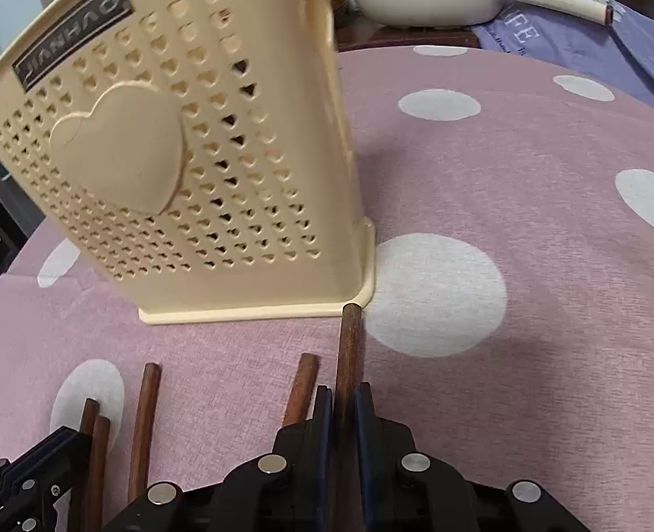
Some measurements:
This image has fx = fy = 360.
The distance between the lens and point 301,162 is 0.10 metres.
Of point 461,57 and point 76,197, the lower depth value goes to point 76,197.
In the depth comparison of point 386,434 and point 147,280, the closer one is point 386,434.
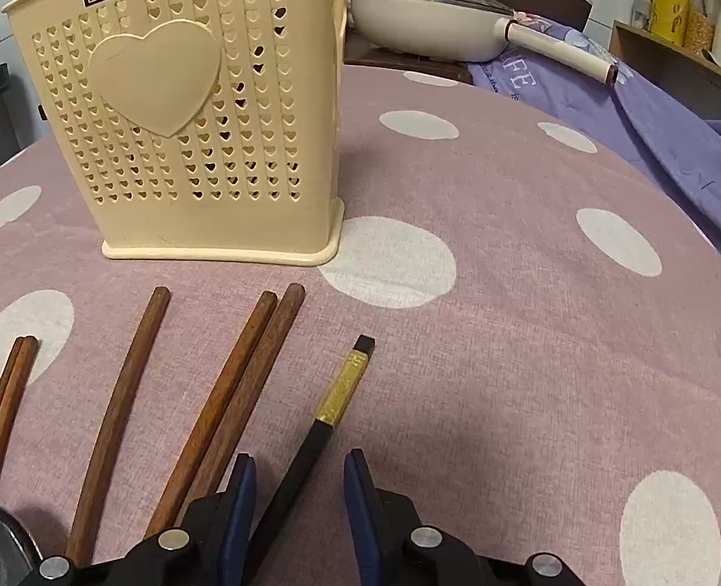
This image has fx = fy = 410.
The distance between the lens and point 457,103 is 0.40 metres.
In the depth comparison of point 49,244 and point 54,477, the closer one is point 54,477.
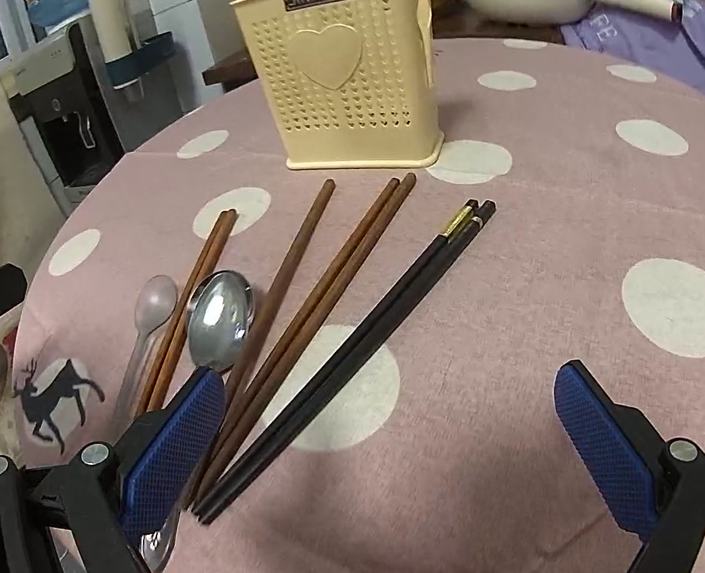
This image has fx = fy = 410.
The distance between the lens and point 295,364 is 0.20 metres.
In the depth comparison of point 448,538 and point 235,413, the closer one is point 448,538.
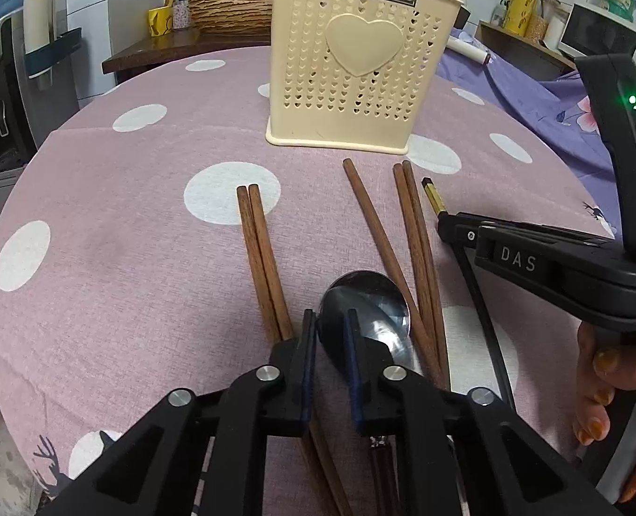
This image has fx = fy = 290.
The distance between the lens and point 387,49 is 0.17 metres.
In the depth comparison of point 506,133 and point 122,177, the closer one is point 122,177.
